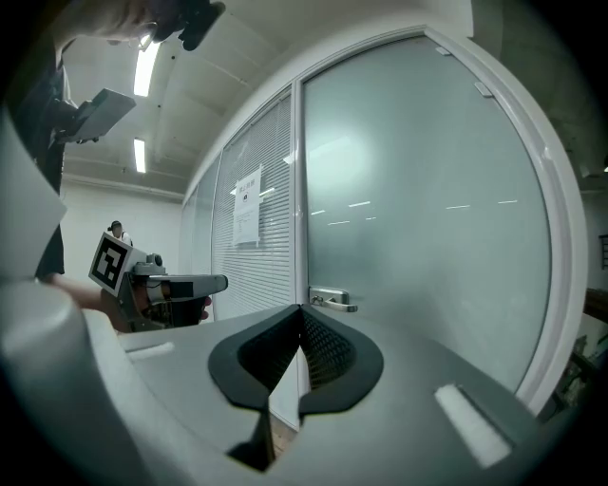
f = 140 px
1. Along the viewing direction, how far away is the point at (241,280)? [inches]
33.2 inches
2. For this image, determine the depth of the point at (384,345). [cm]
36.8 centimetres
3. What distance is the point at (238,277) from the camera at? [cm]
87.3 centimetres
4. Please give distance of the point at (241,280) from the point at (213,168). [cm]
153.6 centimetres
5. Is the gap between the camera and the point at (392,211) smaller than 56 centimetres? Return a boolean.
true
